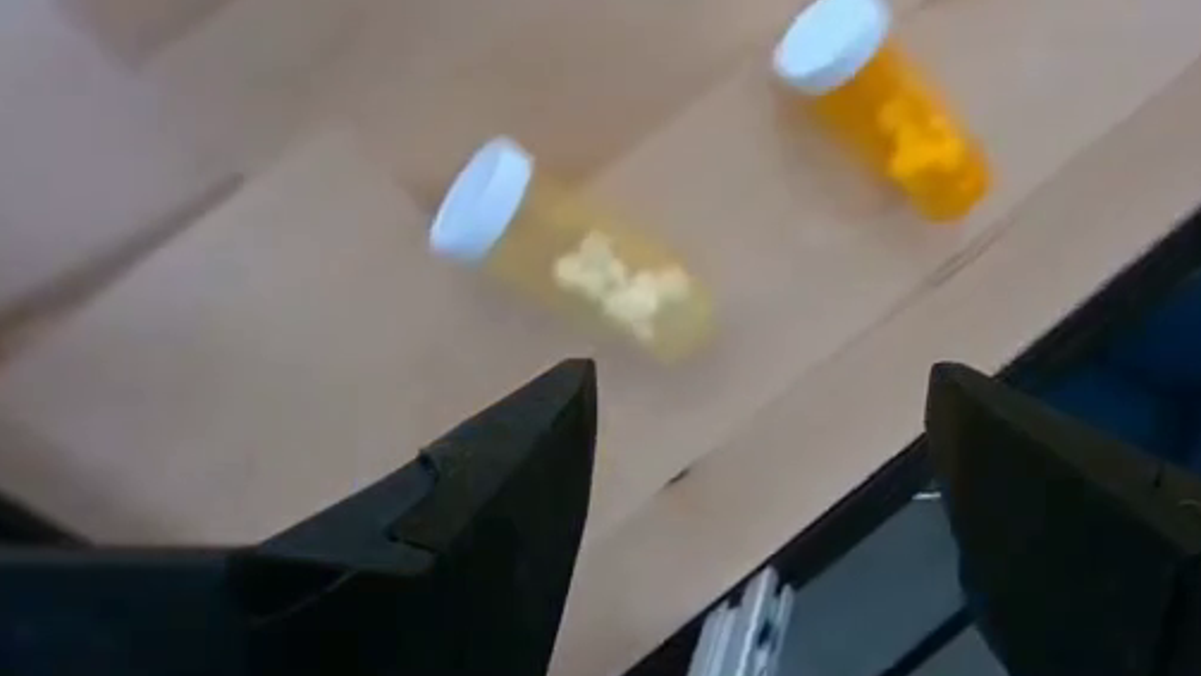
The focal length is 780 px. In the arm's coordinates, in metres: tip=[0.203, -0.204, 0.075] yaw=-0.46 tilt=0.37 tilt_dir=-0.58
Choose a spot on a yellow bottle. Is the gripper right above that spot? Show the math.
Yellow bottle: at (574, 271)
Going straight down, the gripper lands at: (610, 206)
Gap right in the image: about -0.010 m
Gap up in the image: about -0.016 m
Image right, in the arm's axes = (cos(yaw), sin(yaw)) = (cos(-0.46), sin(-0.46)) = (0.896, -0.444)
Image up, in the arm's axes = (-sin(yaw), cos(yaw)) = (0.444, 0.896)
Move = gap right * image right + gap up * image up = -0.010 * (0.896, -0.444) + (-0.016) * (0.444, 0.896) = (-0.016, -0.010) m
New position = tip + move = (0.203, -0.204) + (-0.016, -0.010) = (0.187, -0.214) m
Distance to move = sqrt((-0.016)^2 + (-0.010)^2) = 0.019 m
Lined up (within 0.02 m)? 0.019 < 0.02, so yes
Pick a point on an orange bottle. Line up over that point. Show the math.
Orange bottle: at (887, 101)
Going straight down, the gripper lands at: (610, 206)
Gap right in the image: about 0.066 m
Gap up in the image: about 0.024 m
Image right, in the arm's axes = (cos(yaw), sin(yaw)) = (cos(-0.46), sin(-0.46)) = (0.896, -0.444)
Image up, in the arm's axes = (-sin(yaw), cos(yaw)) = (0.444, 0.896)
Move = gap right * image right + gap up * image up = 0.066 * (0.896, -0.444) + 0.024 * (0.444, 0.896) = (0.070, -0.008) m
New position = tip + move = (0.203, -0.204) + (0.070, -0.008) = (0.273, -0.212) m
Distance to move = sqrt(0.070^2 + (-0.008)^2) = 0.070 m
Lined up to begin with (within 0.02 m)? 0.070 >= 0.02, so no
